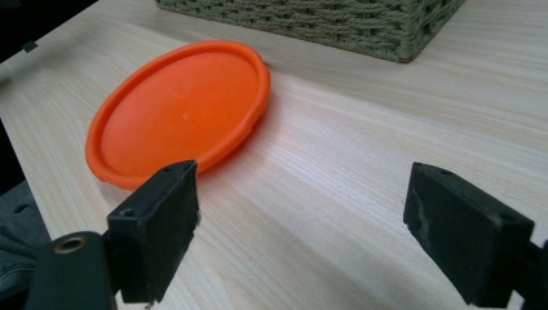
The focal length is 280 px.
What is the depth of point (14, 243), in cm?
32.0
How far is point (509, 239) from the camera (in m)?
0.061
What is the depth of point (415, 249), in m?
0.124
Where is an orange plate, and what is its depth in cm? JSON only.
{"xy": [181, 113], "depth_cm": 22.6}
